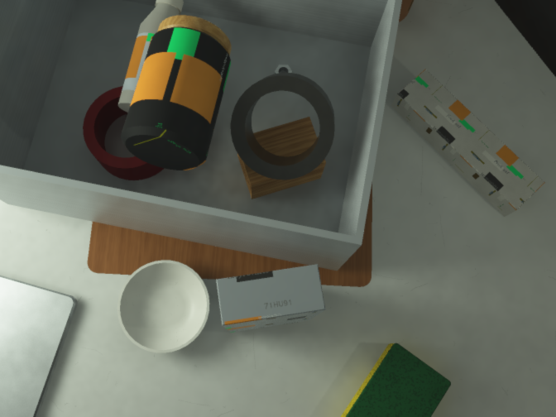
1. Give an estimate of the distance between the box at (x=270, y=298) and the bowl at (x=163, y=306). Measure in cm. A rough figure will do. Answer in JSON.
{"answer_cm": 20}
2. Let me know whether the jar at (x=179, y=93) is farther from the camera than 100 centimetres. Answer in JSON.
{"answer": false}
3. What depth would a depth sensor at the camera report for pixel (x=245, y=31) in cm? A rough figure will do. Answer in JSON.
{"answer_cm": 76}
